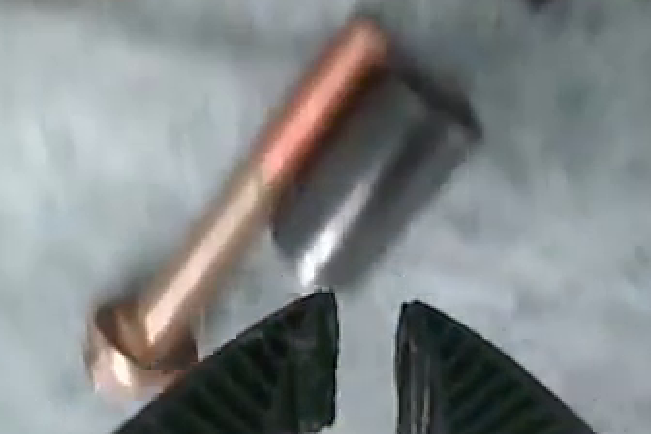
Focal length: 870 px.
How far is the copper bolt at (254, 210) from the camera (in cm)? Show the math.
True size ≈ 7.7 cm
Endpoints: (98, 389), (388, 58)
Size in the image = √((388 − 98)² + (389 − 58)²) = 440 px
Depth = focal length × true size / size in the image = 870 × 7.7 / 440 = 15.2 cm
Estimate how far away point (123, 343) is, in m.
0.15
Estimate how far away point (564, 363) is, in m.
0.16
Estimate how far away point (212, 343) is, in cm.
16.1
